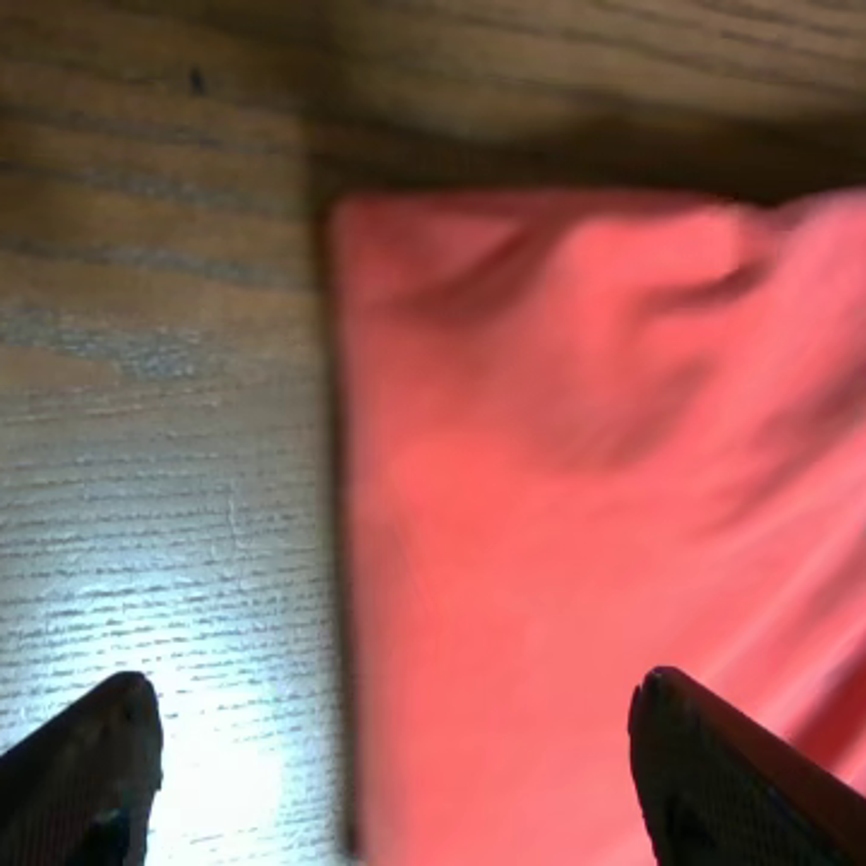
lateral correction for the red cloth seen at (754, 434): 4.0 inches to the right
tool tip to the red cloth along axis: 5.1 inches
